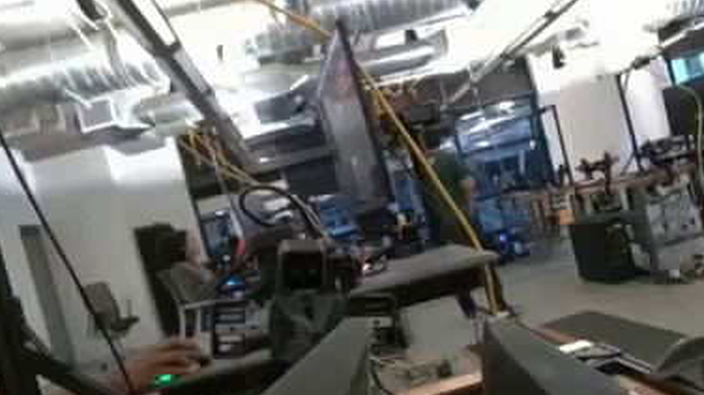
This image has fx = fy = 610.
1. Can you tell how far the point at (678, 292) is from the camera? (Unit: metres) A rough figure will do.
About 4.0 meters from the camera.
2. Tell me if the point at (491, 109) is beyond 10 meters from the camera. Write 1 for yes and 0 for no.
0
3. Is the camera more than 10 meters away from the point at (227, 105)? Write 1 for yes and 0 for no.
0
